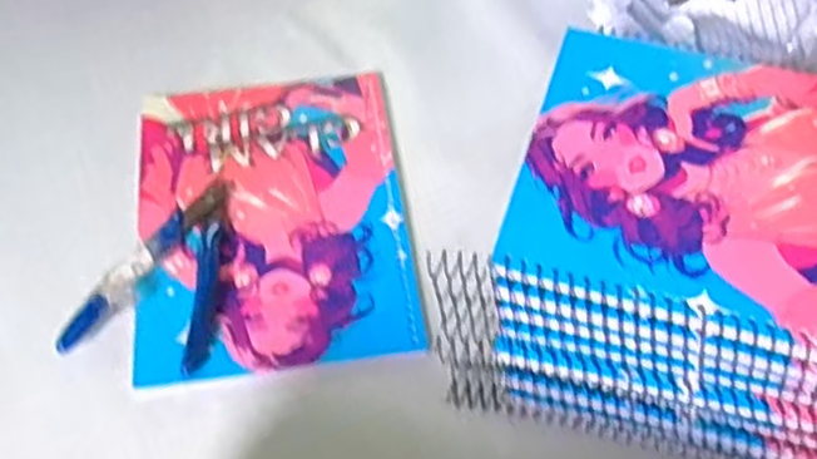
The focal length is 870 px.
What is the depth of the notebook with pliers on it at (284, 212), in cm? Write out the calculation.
Edge pixels: (280, 84), (280, 370)
True size parallel to the image plane: about 16.0 cm
Apparent size = 370 - 84 = 286 px
Depth = focal length * true size / apparent size = 870 * 16.0 / 286 = 48.7 cm
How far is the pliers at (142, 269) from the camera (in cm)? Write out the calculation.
Edge pixels: (195, 198), (195, 370)
True size parallel to the image plane: about 9.0 cm
Apparent size = 370 - 198 = 172 px
Depth = focal length * true size / apparent size = 870 * 9.0 / 172 = 45.5 cm
